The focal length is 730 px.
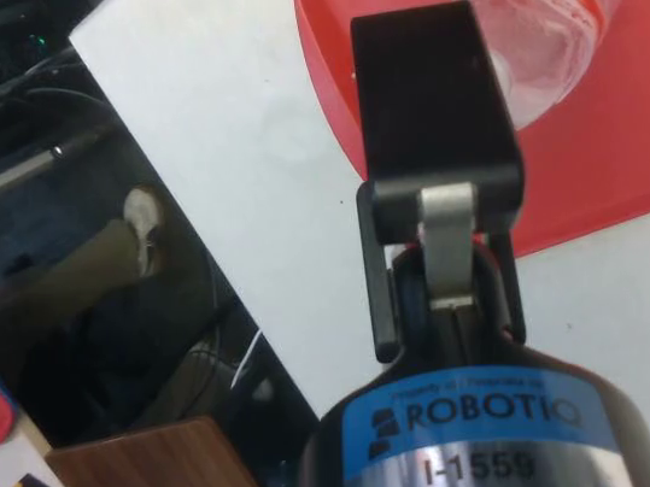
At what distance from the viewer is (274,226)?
2.140 ft

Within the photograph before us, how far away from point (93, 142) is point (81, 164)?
0.519 feet

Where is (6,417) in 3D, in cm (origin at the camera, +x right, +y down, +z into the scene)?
(-48.1, 26.4, 111.0)

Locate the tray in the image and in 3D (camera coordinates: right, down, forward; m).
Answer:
[624, 164], at (0.198, -0.052, 0.491)

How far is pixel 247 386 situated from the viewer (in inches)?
42.13

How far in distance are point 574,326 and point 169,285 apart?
1452 mm

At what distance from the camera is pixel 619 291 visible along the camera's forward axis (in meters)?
0.54

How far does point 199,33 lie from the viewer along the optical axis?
0.59m

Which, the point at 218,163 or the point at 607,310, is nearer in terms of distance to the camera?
the point at 607,310

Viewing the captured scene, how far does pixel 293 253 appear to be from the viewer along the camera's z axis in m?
0.66

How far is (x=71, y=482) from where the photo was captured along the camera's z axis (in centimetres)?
111.7

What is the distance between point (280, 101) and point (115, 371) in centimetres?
171.0

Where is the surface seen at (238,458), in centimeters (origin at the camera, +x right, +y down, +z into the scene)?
(-10.7, 26.6, 90.2)

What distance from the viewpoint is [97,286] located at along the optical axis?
1709 millimetres

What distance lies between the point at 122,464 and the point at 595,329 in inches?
28.14

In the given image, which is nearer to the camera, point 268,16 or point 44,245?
point 268,16

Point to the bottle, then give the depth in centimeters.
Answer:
(544, 31), 31.5 centimeters

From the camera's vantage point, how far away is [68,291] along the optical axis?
5.406ft

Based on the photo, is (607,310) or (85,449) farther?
(85,449)
